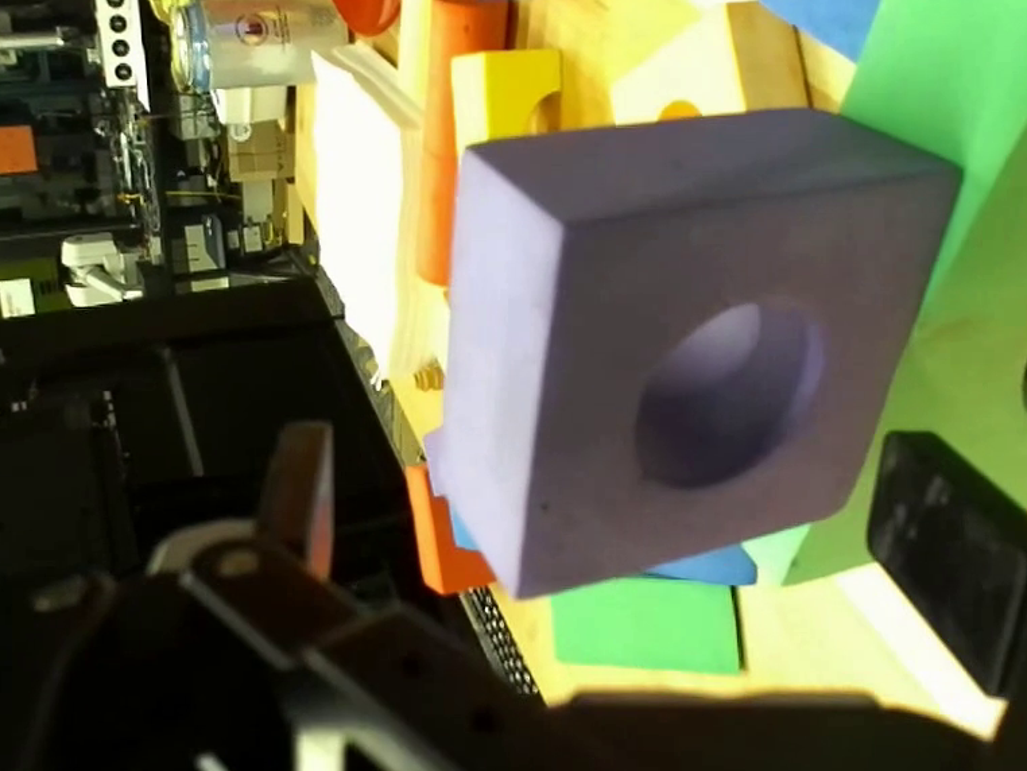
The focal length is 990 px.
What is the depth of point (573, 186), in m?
0.150
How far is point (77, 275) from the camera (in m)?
4.234
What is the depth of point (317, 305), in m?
1.493
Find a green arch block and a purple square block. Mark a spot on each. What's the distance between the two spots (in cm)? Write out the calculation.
Green arch block: at (988, 50), depth ≈ 15.9 cm
Purple square block: at (597, 345), depth ≈ 15.1 cm
Offset across the image ≈ 8.0 cm
Depth offset = 15.9 - 15.1 = 0.8 cm
Total distance = √(offset across the image² + depth offset²) = √(8.0² + 0.8²) = 8.0 cm
